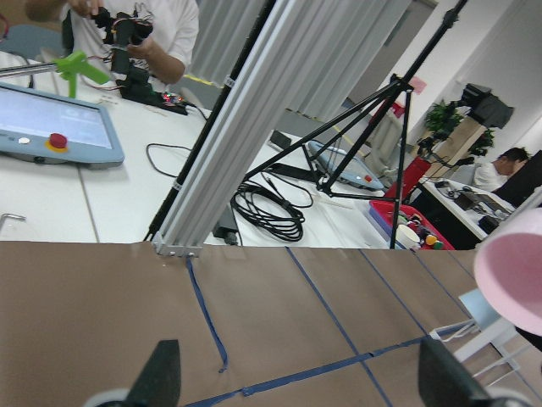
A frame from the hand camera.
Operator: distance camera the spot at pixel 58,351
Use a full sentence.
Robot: Seen from the camera, the spot at pixel 58,351 lies at a depth of 39.2 cm.
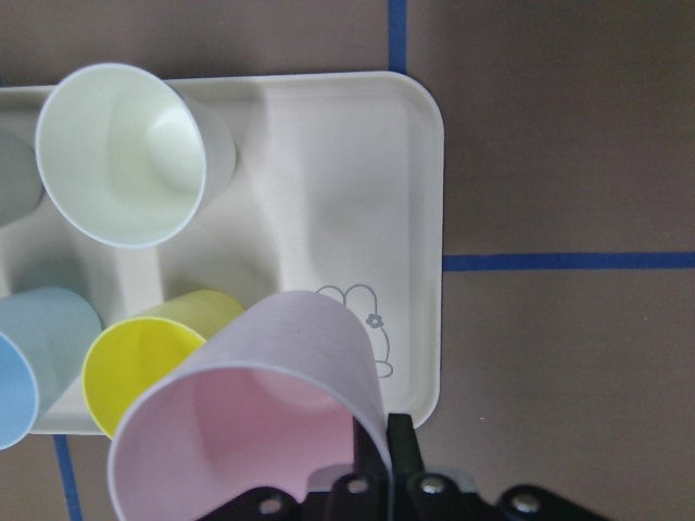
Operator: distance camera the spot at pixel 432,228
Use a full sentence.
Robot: Seen from the camera, the spot at pixel 432,228 lies at a depth of 29.9 cm.
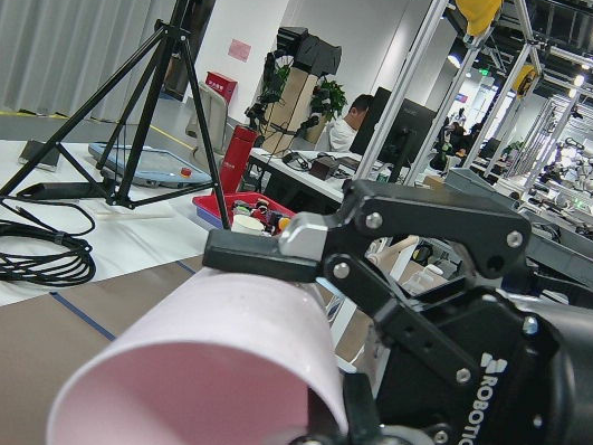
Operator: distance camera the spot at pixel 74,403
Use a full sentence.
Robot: Seen from the camera, the spot at pixel 74,403 lies at a depth of 14.0 cm.
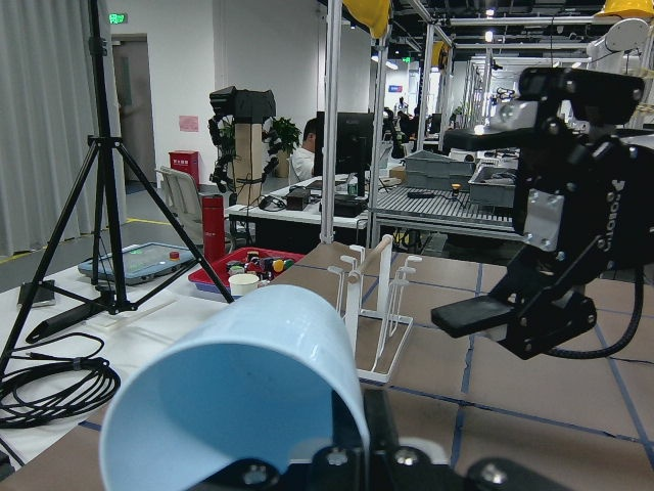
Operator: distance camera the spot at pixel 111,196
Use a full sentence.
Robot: Seen from the camera, the spot at pixel 111,196 lies at a depth of 100.7 cm.
